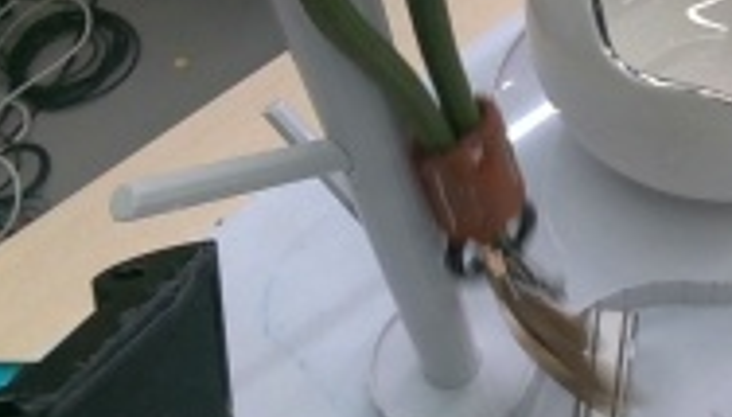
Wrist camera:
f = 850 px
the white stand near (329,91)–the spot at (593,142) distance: 13.4 cm.
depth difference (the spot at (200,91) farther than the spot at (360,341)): 106.9 cm.
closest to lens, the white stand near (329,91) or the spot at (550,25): The white stand near (329,91).
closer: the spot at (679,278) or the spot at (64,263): The spot at (679,278).
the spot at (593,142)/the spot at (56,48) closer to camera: The spot at (593,142).
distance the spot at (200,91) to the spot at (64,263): 101.9 cm.
